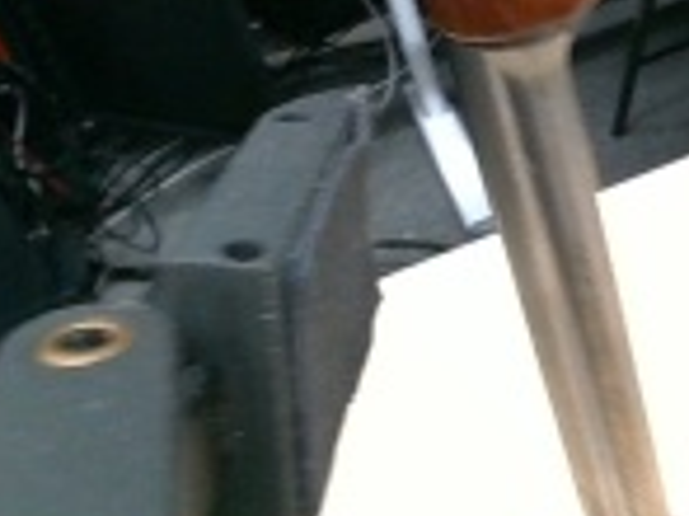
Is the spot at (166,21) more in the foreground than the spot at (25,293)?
nope

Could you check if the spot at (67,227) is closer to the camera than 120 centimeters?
nope

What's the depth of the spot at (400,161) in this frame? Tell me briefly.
The range from the camera to the spot at (400,161) is 181 centimeters.

